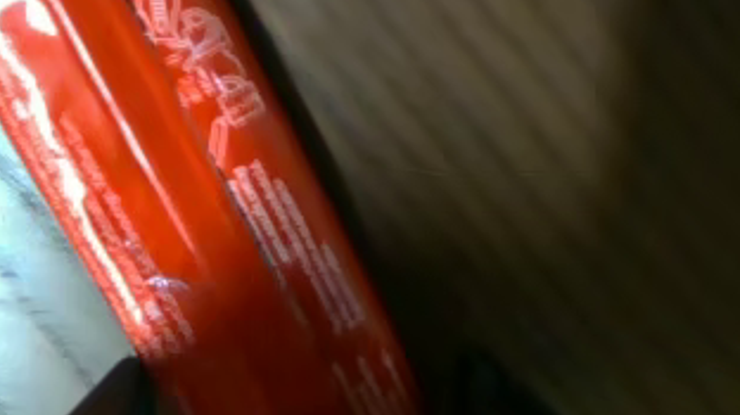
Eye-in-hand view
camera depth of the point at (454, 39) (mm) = 94
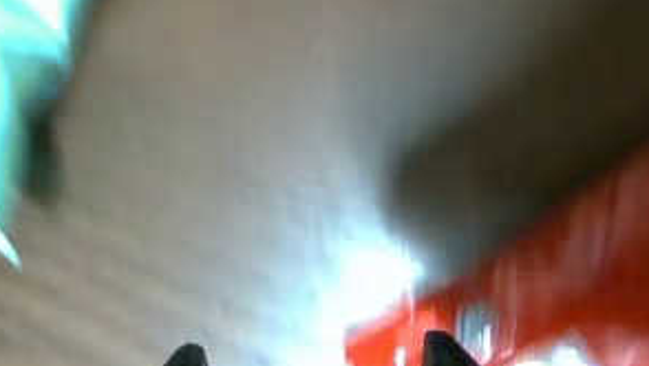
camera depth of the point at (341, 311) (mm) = 137
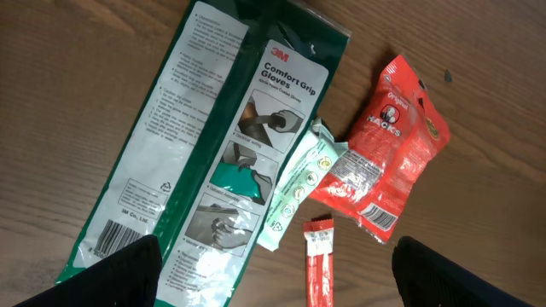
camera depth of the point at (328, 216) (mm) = 295
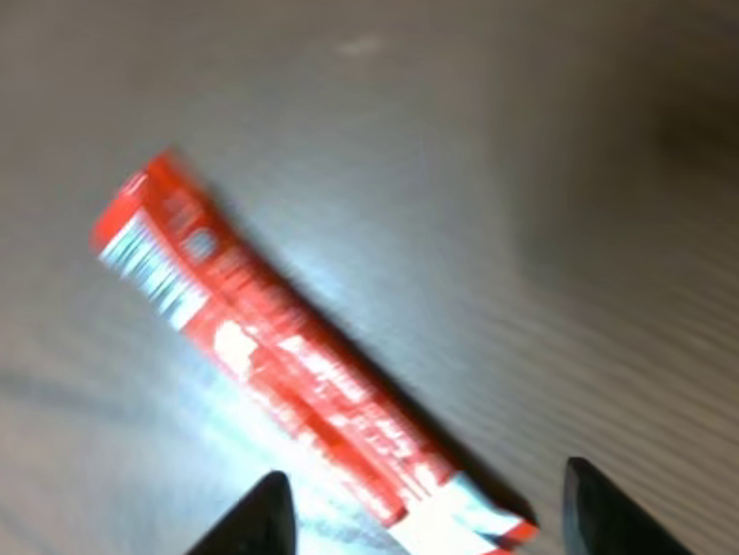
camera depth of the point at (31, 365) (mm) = 204
